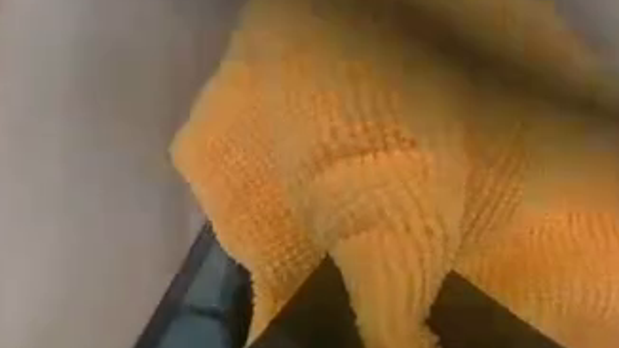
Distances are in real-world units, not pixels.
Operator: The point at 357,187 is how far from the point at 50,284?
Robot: ~10 centimeters
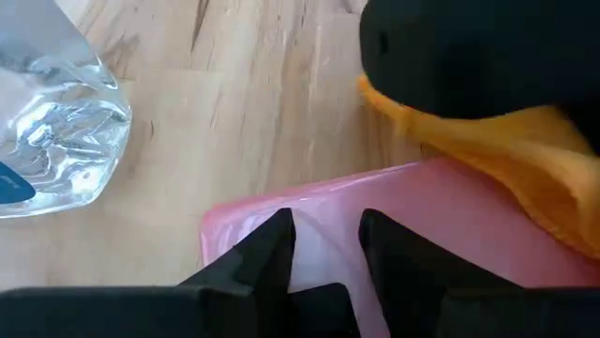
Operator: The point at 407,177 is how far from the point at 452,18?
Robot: ~7 centimeters
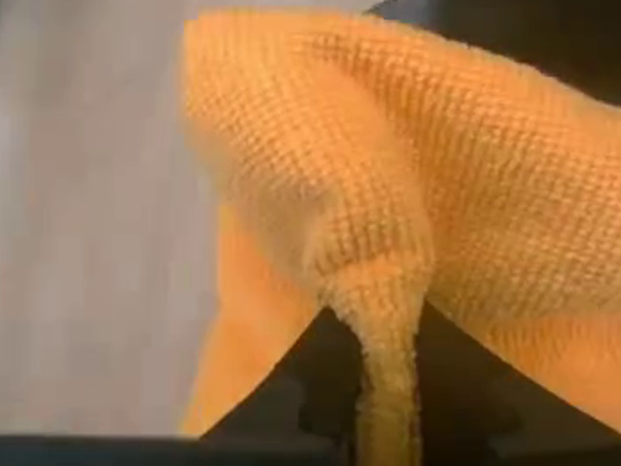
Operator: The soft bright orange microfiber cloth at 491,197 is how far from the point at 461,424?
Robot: ~5 centimeters
